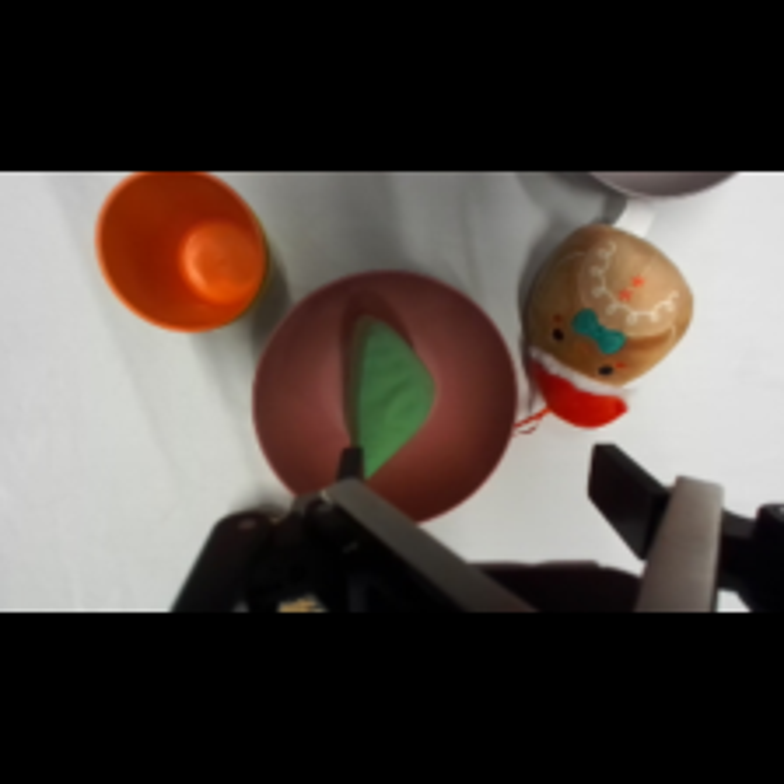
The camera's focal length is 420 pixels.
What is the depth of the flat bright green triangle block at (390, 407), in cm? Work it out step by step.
Physical span ≈ 9.7 cm
Edge pixels: (390, 327), (390, 456)
Span in pixels = 456 − 327 = 129 px
Distance from the camera = focal length × physical span / span in pixels = 420 × 9.7 / 129 = 31.6 cm
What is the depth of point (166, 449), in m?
0.33
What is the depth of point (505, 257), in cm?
32.4
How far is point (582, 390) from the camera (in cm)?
29.4
